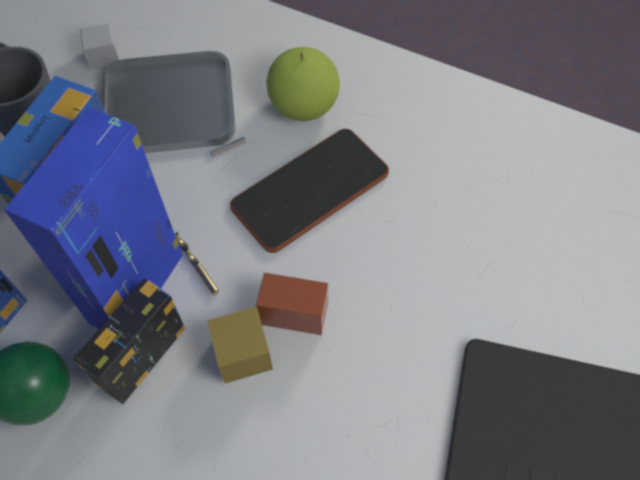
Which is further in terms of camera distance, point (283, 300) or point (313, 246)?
point (313, 246)

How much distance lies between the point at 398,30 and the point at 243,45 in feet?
4.006

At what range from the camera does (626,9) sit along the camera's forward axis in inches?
77.28

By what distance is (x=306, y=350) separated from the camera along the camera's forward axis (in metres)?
0.622

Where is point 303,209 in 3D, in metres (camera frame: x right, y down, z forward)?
(-0.016, -0.029, 0.683)

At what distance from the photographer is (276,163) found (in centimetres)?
71.9

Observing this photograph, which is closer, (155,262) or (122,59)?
(155,262)

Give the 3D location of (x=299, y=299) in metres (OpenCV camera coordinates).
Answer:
(-0.017, 0.050, 0.598)

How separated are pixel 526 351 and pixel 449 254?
4.52 inches

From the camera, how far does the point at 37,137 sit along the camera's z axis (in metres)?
0.524

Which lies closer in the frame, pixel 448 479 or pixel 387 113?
pixel 448 479

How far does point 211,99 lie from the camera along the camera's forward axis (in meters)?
0.757

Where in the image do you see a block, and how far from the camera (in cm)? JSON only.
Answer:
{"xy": [240, 345], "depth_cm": 57.9}

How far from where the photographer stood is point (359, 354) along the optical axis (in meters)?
0.620

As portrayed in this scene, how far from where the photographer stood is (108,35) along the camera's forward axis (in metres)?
0.763

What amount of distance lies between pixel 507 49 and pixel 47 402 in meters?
1.641

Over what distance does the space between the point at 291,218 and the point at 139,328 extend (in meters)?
0.189

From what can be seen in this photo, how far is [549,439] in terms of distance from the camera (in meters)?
0.571
